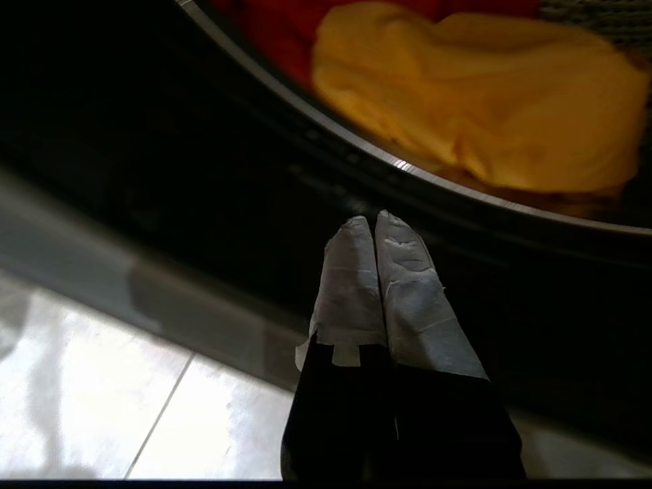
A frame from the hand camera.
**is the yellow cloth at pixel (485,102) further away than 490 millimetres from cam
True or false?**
False

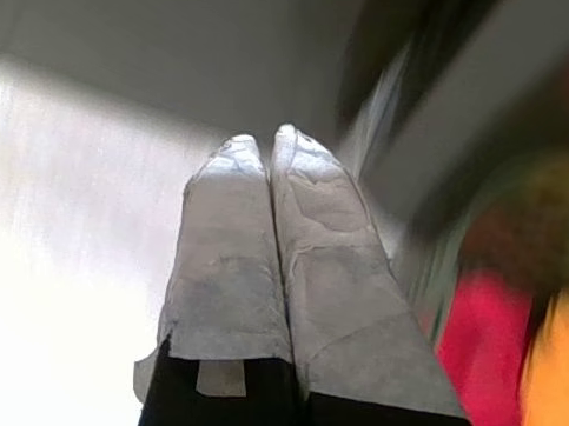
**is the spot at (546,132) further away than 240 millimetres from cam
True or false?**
True

